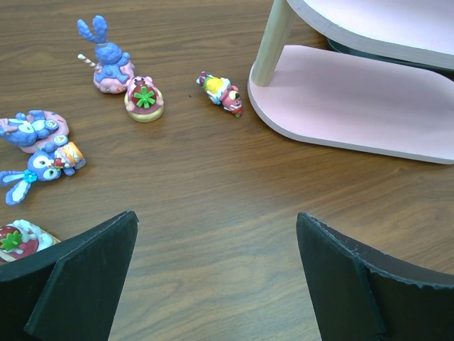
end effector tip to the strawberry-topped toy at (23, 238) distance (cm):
22
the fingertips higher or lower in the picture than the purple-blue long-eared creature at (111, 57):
lower
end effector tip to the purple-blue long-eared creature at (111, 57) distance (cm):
33
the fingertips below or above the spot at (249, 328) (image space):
above
